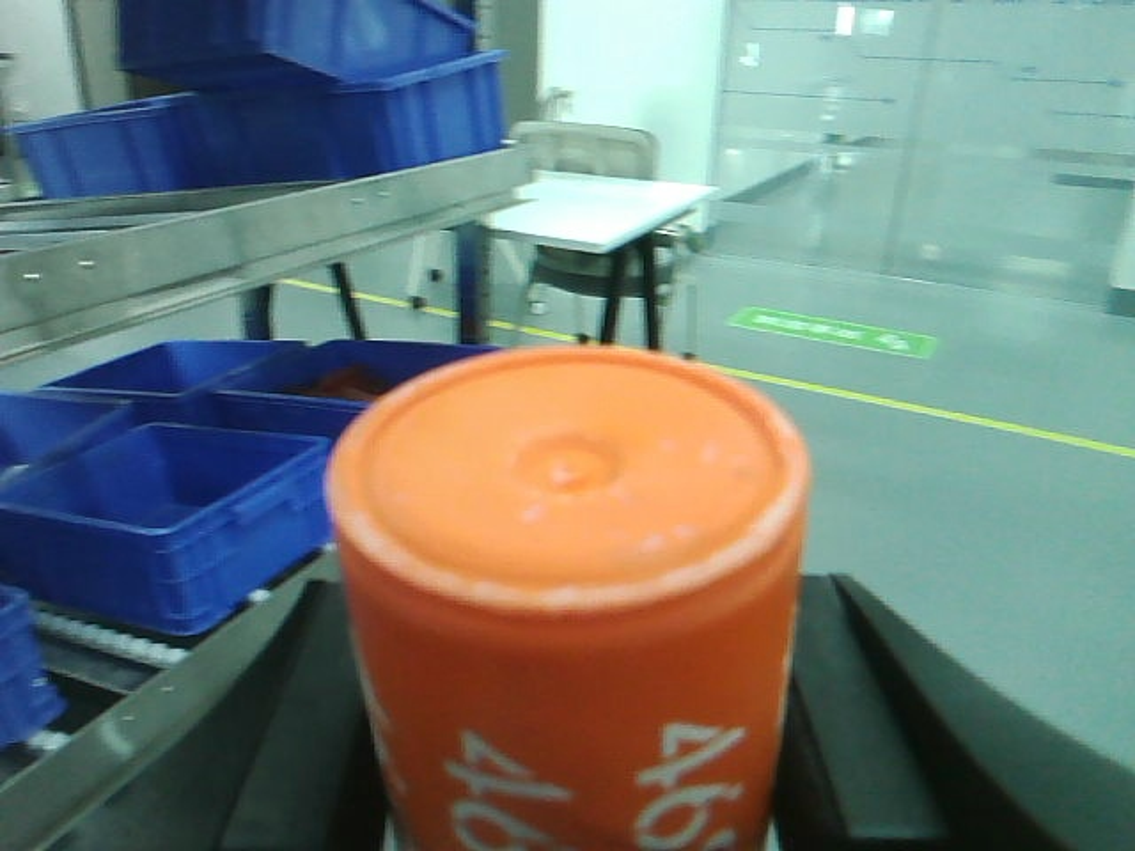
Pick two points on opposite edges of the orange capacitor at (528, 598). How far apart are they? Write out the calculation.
Physical span: about 4.0 cm
Endpoints: (346, 598), (797, 598)
Apparent span = 797 - 346 = 451 px
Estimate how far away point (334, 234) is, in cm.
107.0
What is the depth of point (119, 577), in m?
1.085
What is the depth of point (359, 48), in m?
1.227
